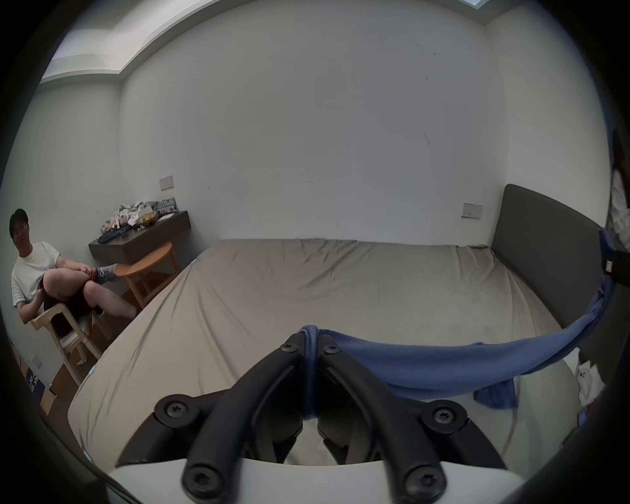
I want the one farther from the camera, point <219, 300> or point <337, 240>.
point <337, 240>
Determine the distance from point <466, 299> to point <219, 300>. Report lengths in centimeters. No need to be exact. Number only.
104
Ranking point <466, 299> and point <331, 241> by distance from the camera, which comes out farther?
point <331, 241>
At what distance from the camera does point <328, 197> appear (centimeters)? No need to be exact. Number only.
104
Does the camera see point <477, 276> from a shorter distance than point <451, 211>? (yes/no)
yes
